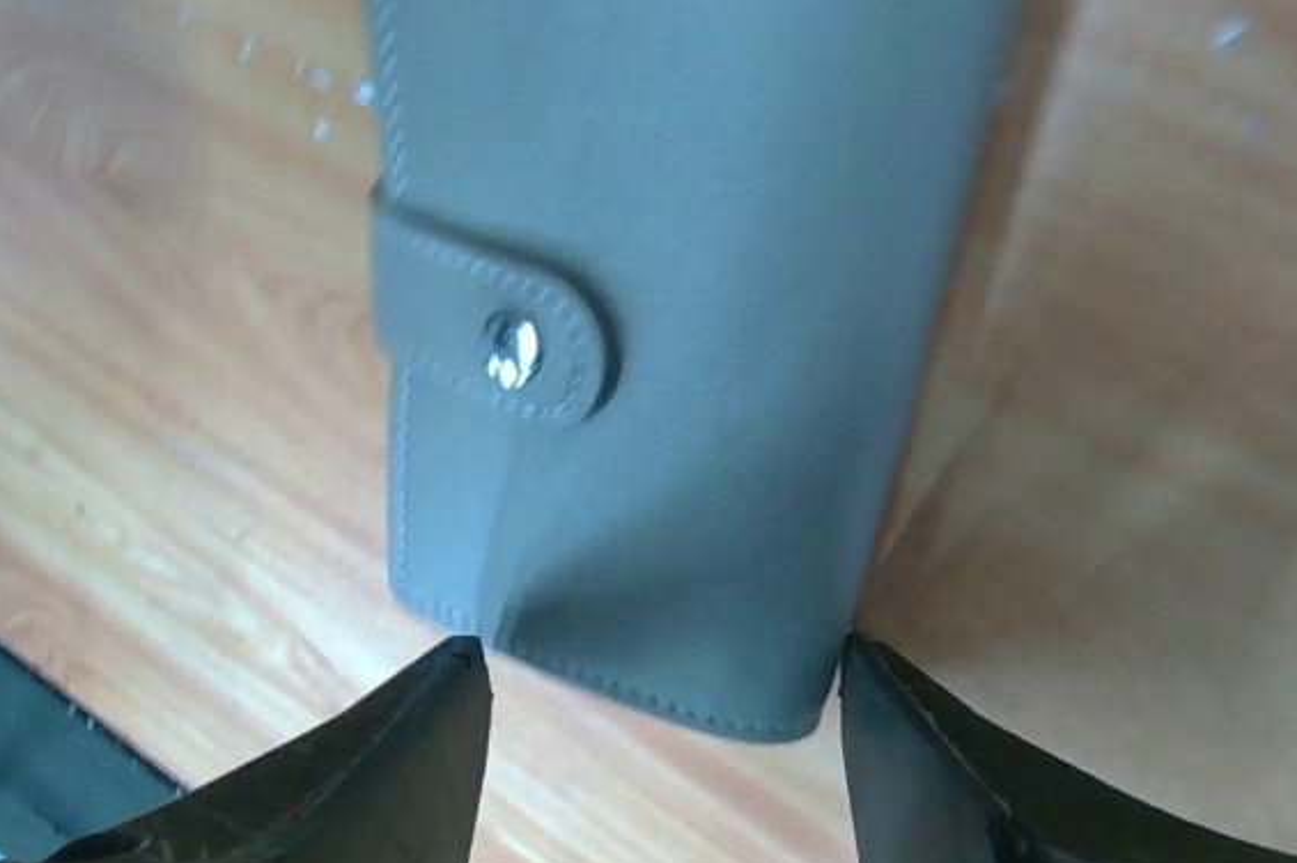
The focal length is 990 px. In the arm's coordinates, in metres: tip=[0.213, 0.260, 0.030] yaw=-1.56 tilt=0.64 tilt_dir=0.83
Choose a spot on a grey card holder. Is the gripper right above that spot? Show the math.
Grey card holder: at (676, 166)
Where the gripper would land: (623, 660)
Gap right in the image ~ 0.012 m
Gap up in the image ~ 0.071 m
Image right, in the arm's axes = (cos(yaw), sin(yaw)) = (cos(-1.56), sin(-1.56)) = (0.011, -1.000)
Image up, in the arm's axes = (-sin(yaw), cos(yaw)) = (1.000, 0.011)
Move = gap right * image right + gap up * image up = 0.012 * (0.011, -1.000) + 0.071 * (1.000, 0.011) = (0.071, -0.011) m
New position = tip + move = (0.213, 0.260) + (0.071, -0.011) = (0.284, 0.249) m
Length of the move = sqrt(0.071**2 + (-0.011)**2) = 0.072 m
Lined up (within 0.02 m)? 0.072 >= 0.02, so no
